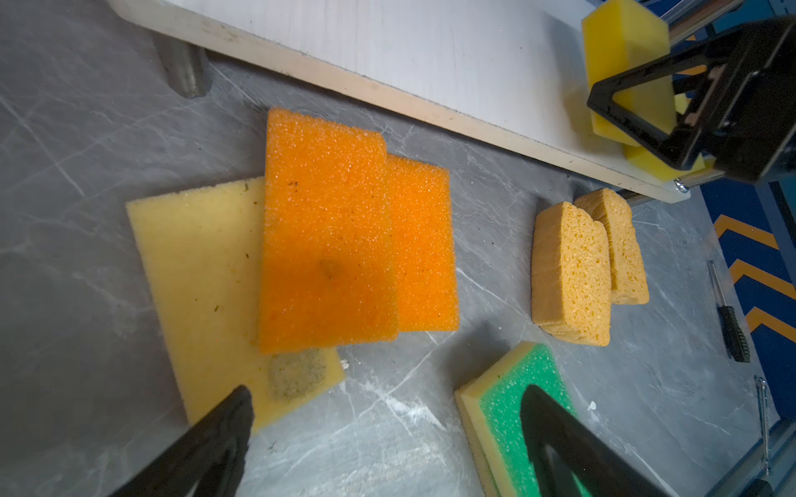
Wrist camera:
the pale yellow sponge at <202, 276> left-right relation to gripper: Left
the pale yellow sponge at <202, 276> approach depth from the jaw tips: 5.3 centimeters
